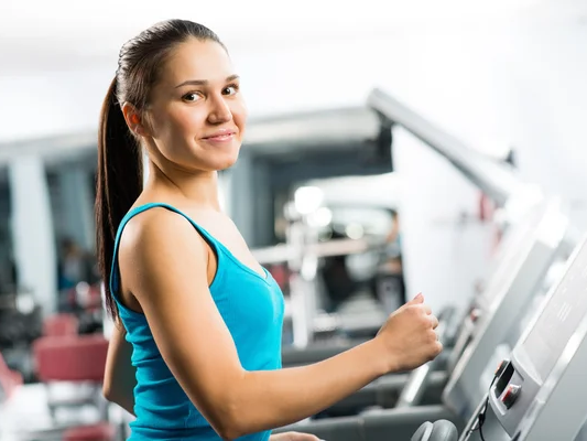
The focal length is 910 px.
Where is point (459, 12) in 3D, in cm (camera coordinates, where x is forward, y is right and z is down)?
(711, 129, -161)

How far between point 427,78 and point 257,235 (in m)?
8.11

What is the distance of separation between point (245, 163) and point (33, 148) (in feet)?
15.5

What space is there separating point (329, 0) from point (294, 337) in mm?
3264

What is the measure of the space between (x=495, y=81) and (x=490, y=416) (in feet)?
20.9

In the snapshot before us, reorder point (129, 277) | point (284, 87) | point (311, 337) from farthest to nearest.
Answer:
point (284, 87) → point (311, 337) → point (129, 277)

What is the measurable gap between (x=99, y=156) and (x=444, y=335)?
206 centimetres

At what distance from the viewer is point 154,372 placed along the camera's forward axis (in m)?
1.06

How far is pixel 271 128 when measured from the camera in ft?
26.3

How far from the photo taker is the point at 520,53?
733 cm

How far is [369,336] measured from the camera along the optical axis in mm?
5569

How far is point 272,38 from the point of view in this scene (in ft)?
23.9

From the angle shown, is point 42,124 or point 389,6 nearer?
point 389,6

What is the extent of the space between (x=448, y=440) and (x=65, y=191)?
1237 cm

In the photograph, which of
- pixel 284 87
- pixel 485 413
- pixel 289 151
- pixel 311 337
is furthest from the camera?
pixel 289 151

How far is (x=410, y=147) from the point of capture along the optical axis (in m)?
7.50

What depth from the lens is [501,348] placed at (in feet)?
19.7

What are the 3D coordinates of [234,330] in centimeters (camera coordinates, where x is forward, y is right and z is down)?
(103, -7, 12)

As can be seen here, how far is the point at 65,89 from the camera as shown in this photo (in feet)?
25.9

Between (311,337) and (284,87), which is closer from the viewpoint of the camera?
(311,337)

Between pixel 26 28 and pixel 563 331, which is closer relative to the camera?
pixel 563 331

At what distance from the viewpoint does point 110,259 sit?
1.25 metres

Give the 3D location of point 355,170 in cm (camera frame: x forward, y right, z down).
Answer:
(1636, 110, -90)
